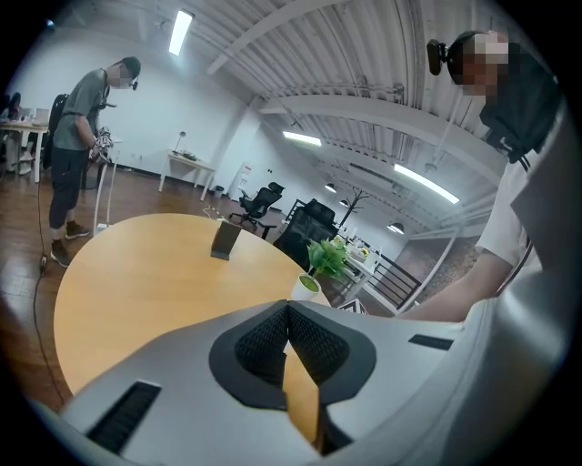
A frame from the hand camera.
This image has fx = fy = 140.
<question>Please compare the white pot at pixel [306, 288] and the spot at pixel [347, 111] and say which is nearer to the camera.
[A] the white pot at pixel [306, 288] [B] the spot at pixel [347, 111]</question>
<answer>A</answer>
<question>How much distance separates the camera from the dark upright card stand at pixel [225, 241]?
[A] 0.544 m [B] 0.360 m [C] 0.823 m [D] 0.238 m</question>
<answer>A</answer>
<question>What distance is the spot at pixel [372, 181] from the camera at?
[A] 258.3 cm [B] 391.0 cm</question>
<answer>B</answer>
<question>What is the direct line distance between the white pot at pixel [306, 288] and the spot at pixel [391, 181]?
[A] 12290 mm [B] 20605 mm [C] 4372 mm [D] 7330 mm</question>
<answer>C</answer>
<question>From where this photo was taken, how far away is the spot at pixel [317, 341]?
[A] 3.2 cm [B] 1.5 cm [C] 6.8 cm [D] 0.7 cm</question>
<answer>C</answer>
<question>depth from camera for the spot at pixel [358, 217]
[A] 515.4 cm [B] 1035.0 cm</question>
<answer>A</answer>
